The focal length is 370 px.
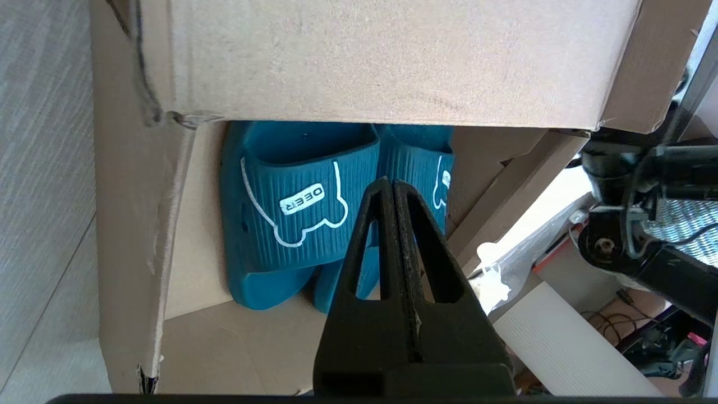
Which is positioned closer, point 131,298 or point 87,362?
point 131,298

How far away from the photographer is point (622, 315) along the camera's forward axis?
1.342 m

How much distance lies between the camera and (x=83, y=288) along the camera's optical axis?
252 millimetres

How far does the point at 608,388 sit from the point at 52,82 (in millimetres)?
1488

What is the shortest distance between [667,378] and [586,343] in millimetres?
444

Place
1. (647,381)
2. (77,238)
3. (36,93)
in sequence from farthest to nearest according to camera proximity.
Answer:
(647,381) > (77,238) > (36,93)

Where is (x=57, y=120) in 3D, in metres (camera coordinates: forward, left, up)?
(0.175, 0.147, 0.043)

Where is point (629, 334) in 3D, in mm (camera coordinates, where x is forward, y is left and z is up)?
(1307, -978, -459)

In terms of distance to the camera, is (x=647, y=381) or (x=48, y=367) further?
(x=647, y=381)

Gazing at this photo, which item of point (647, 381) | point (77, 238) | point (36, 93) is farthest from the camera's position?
point (647, 381)

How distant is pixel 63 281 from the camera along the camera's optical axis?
9.43 inches

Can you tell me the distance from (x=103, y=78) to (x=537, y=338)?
1382 millimetres

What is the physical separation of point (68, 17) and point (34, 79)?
33 millimetres

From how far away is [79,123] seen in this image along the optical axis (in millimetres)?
182

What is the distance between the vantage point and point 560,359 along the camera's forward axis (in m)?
1.195

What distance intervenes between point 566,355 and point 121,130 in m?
1.409

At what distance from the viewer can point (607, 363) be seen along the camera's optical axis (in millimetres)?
1169

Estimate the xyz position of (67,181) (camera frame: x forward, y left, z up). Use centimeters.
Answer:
(19.8, 16.0, 1.4)

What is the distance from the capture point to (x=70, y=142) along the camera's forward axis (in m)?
0.186

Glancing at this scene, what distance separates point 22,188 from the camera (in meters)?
0.187

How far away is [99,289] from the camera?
0.839ft

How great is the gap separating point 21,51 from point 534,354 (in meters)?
1.405

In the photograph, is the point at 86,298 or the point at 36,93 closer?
the point at 36,93
